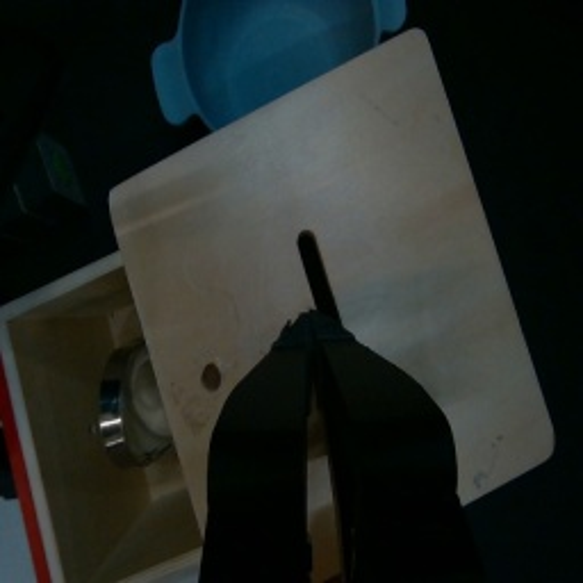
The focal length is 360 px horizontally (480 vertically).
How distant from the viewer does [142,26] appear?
26.6cm

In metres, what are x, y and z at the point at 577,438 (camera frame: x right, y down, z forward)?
(0.210, 0.081, 0.259)

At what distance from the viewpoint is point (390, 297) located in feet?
0.518

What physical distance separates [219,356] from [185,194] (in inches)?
2.22

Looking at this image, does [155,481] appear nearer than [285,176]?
No

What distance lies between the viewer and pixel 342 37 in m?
0.255

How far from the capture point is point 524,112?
10.44 inches

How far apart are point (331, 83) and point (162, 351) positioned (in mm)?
119

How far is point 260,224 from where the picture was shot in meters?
0.159

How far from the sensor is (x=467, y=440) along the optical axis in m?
0.155

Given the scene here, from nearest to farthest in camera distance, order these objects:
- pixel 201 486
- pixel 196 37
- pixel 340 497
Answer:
pixel 340 497 → pixel 201 486 → pixel 196 37

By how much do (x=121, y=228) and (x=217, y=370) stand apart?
2.53 inches

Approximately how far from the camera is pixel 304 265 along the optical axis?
6.23 inches

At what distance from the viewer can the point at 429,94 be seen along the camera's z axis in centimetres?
16.2

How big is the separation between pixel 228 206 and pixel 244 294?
31 millimetres

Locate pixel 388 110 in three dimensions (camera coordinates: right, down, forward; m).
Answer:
(0.044, -0.062, 0.162)

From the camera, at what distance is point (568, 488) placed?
258mm

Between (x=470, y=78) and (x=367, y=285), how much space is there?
18.8cm

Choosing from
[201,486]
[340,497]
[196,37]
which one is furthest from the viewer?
[196,37]

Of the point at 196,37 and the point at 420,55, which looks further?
the point at 196,37

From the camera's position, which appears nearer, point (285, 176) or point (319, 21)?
point (285, 176)

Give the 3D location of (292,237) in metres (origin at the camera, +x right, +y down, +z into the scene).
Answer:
(0.001, -0.018, 0.159)

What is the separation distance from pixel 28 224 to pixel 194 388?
174mm
